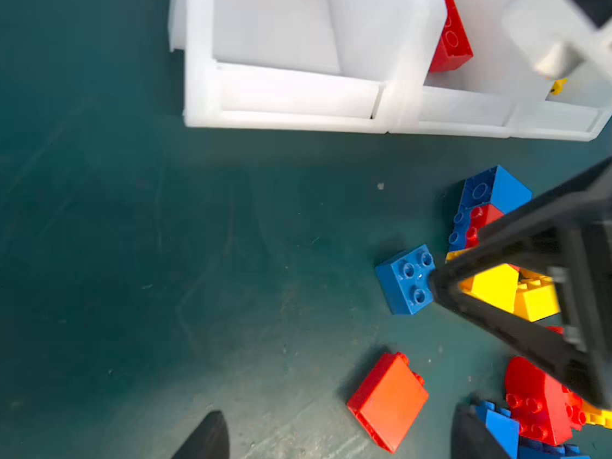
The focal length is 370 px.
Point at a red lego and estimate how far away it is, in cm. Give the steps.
Pixel: (390, 398)
Edges: (364, 380), (415, 418)
Size in the image = √((415 − 364)² + (418 − 380)²) = 64 px
Physical size ≈ 3.6 cm
Depth = focal length × physical size / size in the image = 370 × 3.6 / 64 = 20.8 cm
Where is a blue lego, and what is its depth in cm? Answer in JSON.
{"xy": [405, 271], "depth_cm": 22.2}
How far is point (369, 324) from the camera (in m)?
0.225
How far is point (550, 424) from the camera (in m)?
0.240
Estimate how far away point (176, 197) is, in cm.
18.8
